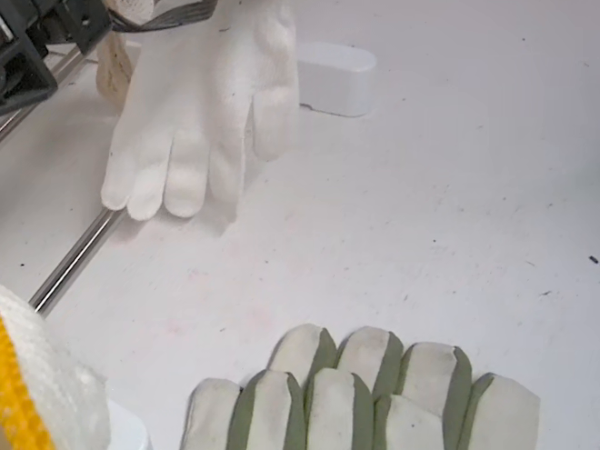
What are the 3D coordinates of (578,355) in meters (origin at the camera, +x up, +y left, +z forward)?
(-0.073, -0.149, 0.438)

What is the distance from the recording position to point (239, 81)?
419 millimetres

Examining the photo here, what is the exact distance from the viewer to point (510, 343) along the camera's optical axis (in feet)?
1.44

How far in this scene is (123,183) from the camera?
1.506 ft

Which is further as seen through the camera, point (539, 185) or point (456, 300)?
point (539, 185)

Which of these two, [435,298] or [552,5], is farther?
[552,5]

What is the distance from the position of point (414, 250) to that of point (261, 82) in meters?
0.16

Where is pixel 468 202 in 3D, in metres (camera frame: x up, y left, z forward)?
(0.014, -0.109, 0.521)

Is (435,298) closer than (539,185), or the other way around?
(435,298)

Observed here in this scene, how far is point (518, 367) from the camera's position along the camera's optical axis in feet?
1.40

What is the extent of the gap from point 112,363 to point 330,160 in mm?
247

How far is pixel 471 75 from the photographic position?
24.69 inches

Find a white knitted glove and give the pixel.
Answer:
(58, 390)

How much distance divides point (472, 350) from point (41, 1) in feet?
1.13

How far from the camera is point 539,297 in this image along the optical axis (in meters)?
0.47

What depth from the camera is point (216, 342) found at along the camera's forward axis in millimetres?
419

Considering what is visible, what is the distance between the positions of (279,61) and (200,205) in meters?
0.12

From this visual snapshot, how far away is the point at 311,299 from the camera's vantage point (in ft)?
1.48
